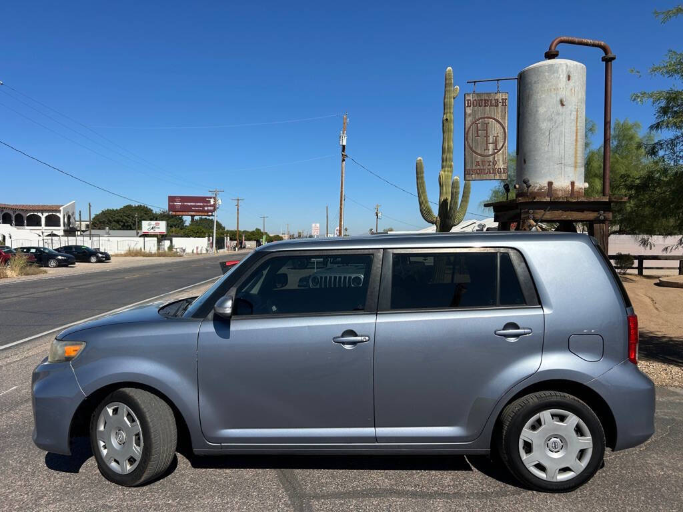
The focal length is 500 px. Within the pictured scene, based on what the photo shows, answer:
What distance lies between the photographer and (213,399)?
10.7 ft

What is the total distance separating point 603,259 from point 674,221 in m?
5.66

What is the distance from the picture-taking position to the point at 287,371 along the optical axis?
3230 mm

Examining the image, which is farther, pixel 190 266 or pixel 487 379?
pixel 190 266

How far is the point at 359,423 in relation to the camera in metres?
3.26

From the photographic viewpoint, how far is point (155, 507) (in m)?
3.09

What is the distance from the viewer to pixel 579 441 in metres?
3.22

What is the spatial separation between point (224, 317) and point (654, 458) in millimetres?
3360

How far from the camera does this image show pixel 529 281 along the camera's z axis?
10.9ft

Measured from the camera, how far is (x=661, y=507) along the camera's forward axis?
308 centimetres

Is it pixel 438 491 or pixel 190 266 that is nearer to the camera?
pixel 438 491

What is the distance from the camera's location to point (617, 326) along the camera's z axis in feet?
10.7

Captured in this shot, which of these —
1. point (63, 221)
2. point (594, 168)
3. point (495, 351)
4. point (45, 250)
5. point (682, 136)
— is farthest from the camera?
point (63, 221)

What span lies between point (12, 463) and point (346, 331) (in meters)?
2.73

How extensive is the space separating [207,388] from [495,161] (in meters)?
7.75

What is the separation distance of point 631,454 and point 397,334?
2246mm

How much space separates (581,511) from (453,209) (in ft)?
33.9

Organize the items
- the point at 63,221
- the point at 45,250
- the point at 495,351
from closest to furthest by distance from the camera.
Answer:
1. the point at 495,351
2. the point at 45,250
3. the point at 63,221

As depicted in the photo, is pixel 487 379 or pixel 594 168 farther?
pixel 594 168

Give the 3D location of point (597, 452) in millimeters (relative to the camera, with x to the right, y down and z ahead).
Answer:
(1644, 1260, 3217)

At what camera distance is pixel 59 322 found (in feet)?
33.8

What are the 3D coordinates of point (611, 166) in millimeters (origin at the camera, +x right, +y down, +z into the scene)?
(11212, -3719, 20797)

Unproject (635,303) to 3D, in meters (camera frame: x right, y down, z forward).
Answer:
(7.45, 1.21, 12.70)
